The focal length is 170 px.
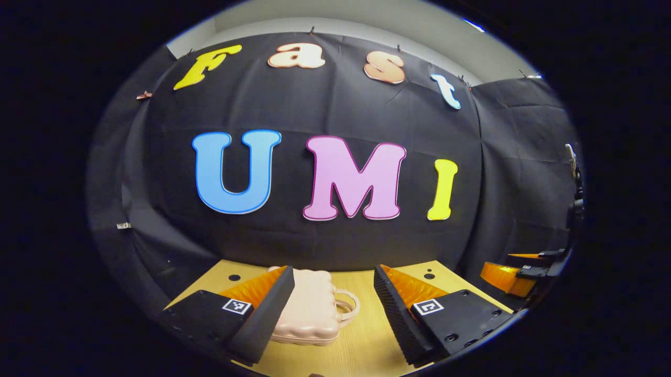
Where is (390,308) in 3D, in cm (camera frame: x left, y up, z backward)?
(-3.5, -9.1, -8.6)

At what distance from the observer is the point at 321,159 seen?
537 millimetres

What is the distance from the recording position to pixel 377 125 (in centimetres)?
56.5

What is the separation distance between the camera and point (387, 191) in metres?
0.602

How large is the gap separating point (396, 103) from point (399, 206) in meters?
0.466

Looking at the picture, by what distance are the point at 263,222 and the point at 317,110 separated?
47.6 cm

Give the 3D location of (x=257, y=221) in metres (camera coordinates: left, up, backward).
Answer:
(0.285, -0.117, -0.537)

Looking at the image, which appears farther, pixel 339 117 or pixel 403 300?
pixel 339 117

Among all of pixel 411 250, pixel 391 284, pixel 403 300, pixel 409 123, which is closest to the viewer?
pixel 403 300

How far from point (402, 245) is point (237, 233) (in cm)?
67.9

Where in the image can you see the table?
[361,340]

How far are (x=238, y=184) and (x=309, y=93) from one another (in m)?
0.429

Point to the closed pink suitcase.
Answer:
[309,309]

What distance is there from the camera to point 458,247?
2.495 feet

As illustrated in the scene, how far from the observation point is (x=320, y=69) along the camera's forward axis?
1.603 feet

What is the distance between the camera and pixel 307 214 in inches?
22.16

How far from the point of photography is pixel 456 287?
489 millimetres

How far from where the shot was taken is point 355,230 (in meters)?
0.615

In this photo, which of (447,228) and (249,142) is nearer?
(249,142)
